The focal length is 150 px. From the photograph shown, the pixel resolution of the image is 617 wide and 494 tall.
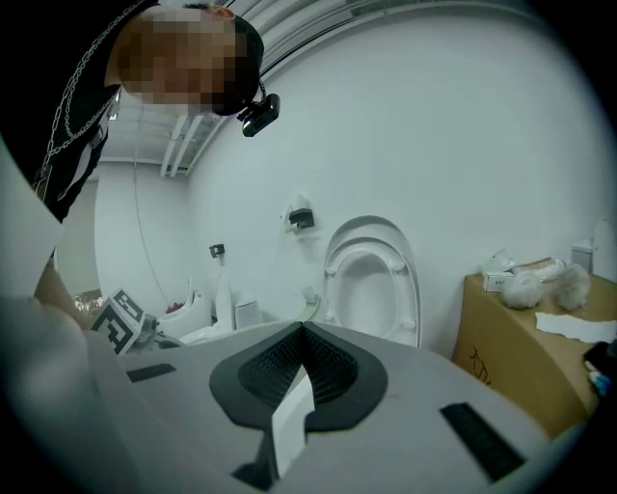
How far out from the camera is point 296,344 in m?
0.09

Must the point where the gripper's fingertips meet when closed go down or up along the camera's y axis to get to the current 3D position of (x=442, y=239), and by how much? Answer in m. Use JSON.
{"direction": "up", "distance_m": 0.089}

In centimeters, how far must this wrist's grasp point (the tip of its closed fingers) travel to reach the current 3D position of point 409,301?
43.4

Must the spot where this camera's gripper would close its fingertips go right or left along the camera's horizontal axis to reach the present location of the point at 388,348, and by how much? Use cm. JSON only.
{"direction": "right", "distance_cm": 5.0}

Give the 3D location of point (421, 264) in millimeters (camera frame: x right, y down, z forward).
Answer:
(497, 72, 544)

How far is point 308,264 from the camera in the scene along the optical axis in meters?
0.86

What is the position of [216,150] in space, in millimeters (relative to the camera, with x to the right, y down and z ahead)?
(-1069, -1154, 1375)

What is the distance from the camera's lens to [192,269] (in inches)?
79.79

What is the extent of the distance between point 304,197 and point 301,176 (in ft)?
0.44

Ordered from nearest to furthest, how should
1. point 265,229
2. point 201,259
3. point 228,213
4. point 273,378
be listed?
point 273,378, point 265,229, point 228,213, point 201,259

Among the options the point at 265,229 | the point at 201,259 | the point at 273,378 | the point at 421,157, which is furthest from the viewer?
the point at 201,259

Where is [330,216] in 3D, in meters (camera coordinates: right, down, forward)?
(0.119, -0.166, 0.756)

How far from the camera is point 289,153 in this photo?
2.775ft

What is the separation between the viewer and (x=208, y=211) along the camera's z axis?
153.9 cm

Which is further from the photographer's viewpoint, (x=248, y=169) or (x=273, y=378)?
(x=248, y=169)

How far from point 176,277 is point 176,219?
0.91 m

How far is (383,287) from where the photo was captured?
1.582 ft

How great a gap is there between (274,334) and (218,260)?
1.70 m

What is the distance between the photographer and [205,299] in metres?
1.38

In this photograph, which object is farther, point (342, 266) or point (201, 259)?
point (201, 259)

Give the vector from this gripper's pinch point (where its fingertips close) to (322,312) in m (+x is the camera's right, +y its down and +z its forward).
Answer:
(0.040, 0.087, 0.199)

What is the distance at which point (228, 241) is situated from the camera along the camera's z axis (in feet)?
4.35

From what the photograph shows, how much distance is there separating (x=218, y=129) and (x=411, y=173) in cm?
207.7

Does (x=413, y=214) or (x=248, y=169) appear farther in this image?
(x=248, y=169)

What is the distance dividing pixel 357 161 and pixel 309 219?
1.269ft

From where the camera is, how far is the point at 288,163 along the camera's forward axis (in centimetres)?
85.8

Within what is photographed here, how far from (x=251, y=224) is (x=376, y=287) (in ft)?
3.23
